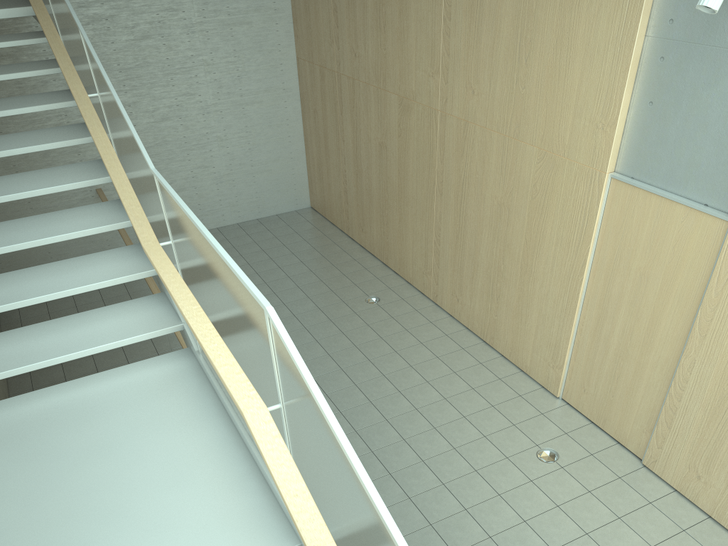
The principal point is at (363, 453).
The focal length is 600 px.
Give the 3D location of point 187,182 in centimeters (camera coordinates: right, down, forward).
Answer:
(-253, -388, 863)

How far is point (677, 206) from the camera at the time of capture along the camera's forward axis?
4.01 m

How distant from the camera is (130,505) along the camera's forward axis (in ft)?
8.98

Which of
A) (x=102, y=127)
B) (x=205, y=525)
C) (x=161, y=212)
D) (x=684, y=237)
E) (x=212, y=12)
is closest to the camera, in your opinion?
(x=205, y=525)

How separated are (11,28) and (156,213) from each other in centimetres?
579

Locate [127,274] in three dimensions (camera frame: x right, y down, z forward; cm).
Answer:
(-150, -114, 383)

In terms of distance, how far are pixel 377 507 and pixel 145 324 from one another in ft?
8.86

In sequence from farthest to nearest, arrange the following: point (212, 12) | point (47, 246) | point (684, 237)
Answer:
point (47, 246), point (212, 12), point (684, 237)

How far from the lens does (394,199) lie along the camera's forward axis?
7228 mm

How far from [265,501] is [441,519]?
2249 millimetres

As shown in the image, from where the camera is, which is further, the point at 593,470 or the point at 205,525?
the point at 593,470

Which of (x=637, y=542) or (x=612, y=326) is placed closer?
(x=637, y=542)

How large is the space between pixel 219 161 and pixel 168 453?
7152 millimetres

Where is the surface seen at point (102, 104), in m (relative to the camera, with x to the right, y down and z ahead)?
(-1.63, -2.18, 3.76)

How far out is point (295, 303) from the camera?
7337mm

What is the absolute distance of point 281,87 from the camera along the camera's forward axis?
27.8ft

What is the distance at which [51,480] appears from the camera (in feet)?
9.44

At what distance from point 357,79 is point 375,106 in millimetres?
480

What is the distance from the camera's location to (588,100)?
4.32m

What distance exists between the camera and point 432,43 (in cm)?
564

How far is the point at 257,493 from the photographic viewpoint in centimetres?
276

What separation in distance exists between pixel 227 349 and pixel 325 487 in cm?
68

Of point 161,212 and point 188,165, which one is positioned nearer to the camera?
point 161,212
